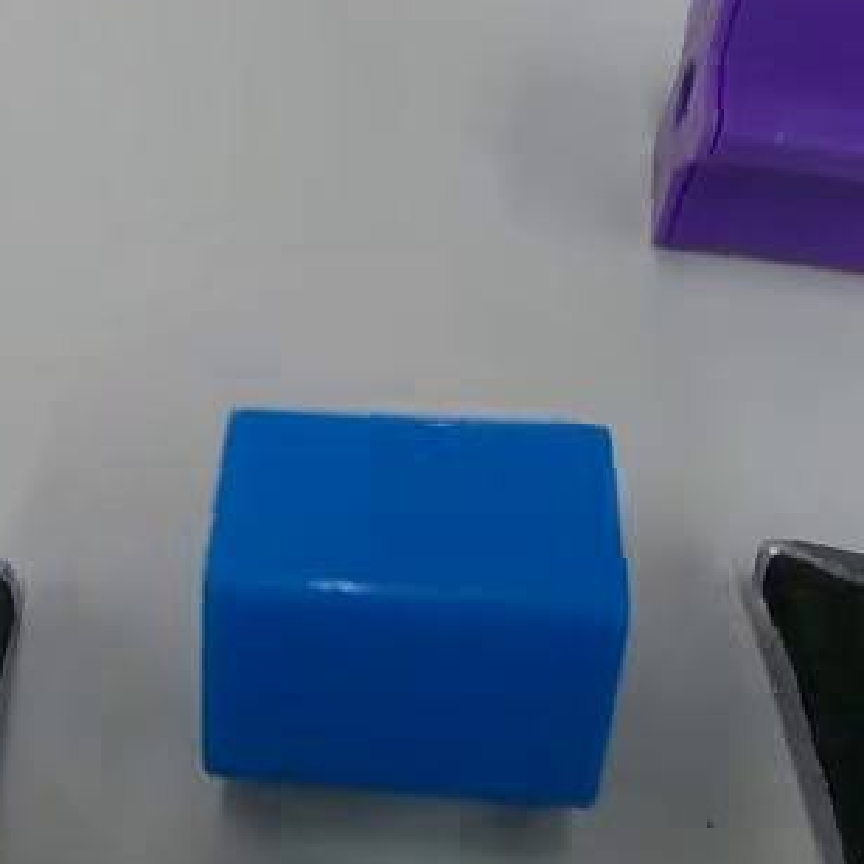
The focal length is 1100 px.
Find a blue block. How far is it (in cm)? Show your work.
Pixel: (413, 604)
Opposite edges: (203, 597), (626, 618)
Size in pixels = √((626 - 203)² + (618 - 597)²) = 424 px
Physical size ≈ 3.0 cm
Depth = focal length · physical size / size in pixels = 1100 · 3.0 / 424 = 7.8 cm
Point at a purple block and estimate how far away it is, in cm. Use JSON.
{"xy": [826, 108], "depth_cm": 11.4}
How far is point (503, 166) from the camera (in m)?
0.14
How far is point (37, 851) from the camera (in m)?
0.09
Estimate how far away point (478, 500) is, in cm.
8.3
